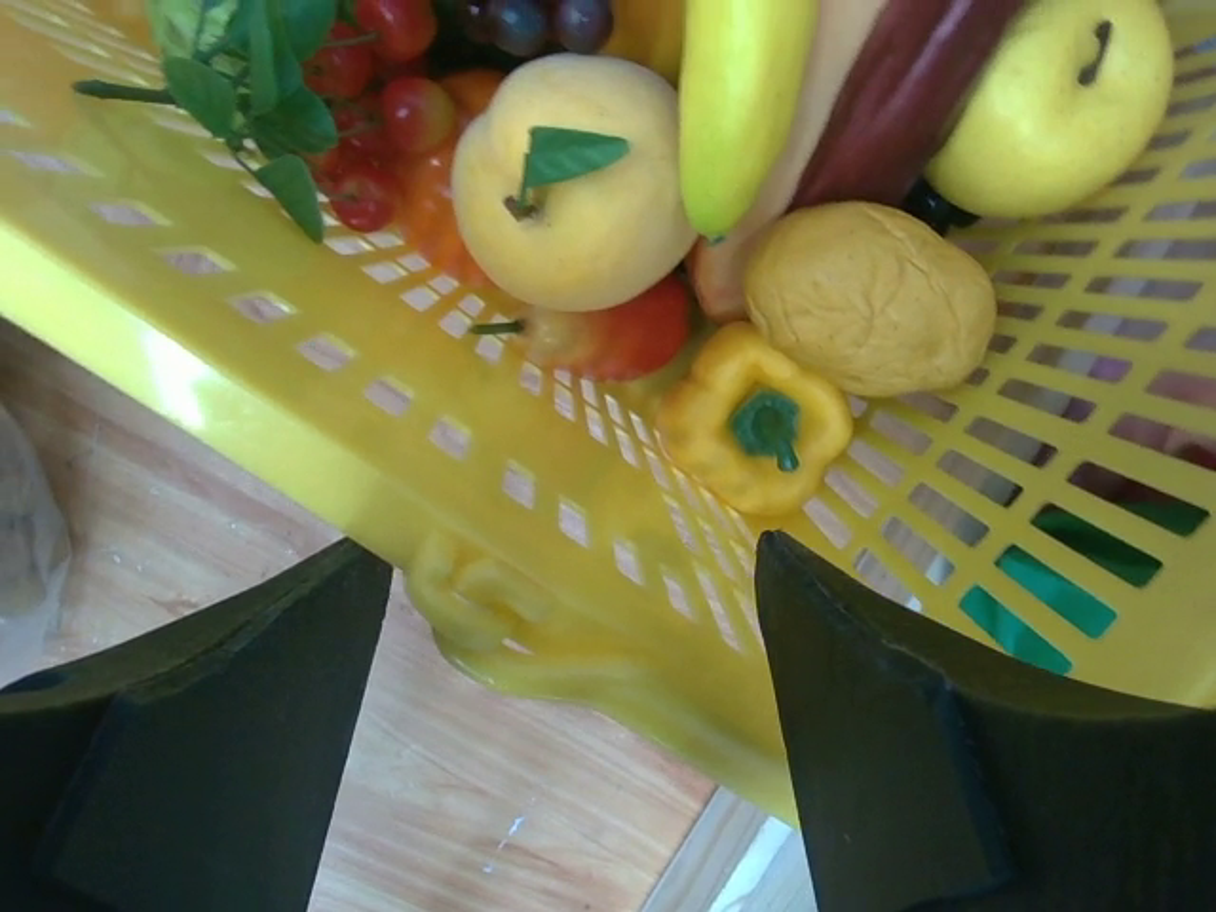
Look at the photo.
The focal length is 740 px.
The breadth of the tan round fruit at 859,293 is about 5.5 centimetres.
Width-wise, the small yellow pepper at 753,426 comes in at 6.2 centimetres.
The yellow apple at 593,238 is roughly 6.3 centimetres across.
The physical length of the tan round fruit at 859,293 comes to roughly 8.0 centimetres.
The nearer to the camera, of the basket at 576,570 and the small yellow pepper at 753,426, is the basket.
